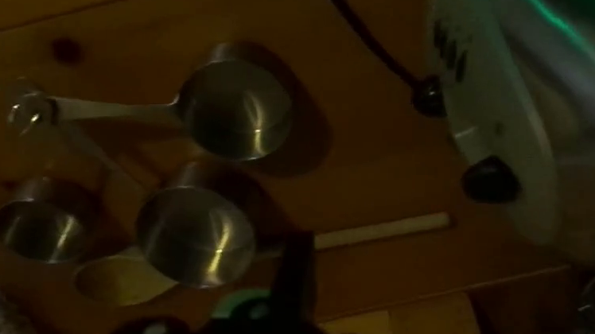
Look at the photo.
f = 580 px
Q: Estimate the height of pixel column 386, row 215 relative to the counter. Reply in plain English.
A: Its height is 0.0 cm.
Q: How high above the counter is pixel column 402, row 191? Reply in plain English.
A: It's 0.0 cm up.
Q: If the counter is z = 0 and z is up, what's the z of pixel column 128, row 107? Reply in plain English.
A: Its height is 1.7 cm.
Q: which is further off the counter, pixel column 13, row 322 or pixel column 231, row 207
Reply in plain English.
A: It's pixel column 231, row 207.
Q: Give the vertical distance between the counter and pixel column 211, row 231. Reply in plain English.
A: It's 2.9 cm up.
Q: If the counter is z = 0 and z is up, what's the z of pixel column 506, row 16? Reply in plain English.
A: It's 10.6 cm up.
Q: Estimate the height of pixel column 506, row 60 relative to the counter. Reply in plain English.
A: Its height is 12.8 cm.
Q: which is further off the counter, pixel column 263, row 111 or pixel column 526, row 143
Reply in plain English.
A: Pixel column 526, row 143 is higher.
